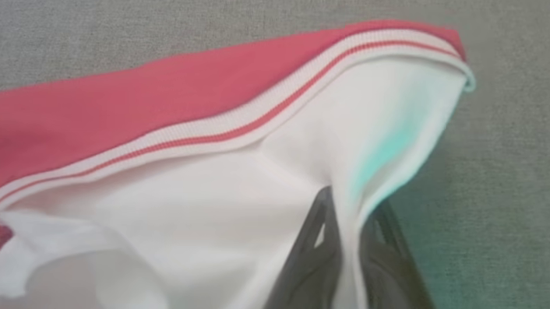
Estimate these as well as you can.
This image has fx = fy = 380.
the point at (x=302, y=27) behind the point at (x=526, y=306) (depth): 98 mm
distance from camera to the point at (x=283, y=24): 239 mm
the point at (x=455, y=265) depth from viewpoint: 151 mm
